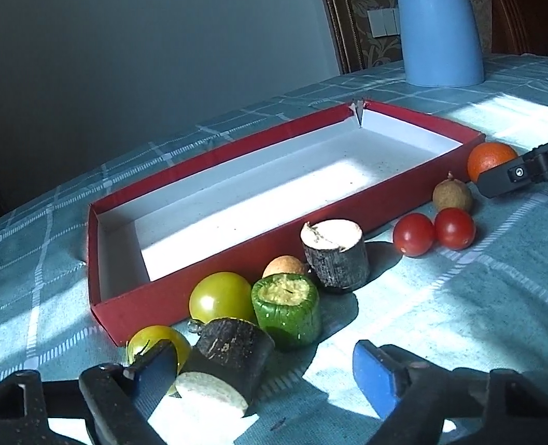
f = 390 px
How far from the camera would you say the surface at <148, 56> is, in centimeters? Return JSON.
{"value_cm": 105.5}
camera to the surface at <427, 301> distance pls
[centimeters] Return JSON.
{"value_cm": 18.8}
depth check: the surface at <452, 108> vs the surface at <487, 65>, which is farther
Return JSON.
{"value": "surface at <487, 65>"}
